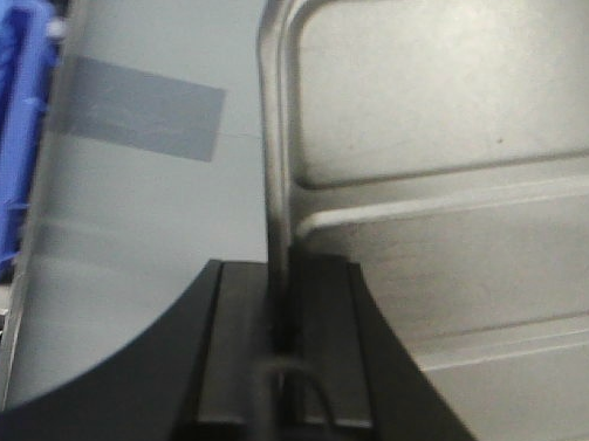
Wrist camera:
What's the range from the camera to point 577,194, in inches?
About 5.8 inches.
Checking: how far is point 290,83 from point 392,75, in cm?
About 2.4 centimetres.
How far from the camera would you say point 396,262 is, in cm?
About 14.2 centimetres.
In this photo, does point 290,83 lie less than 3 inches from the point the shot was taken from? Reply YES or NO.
NO.
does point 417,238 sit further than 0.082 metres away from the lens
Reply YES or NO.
YES.
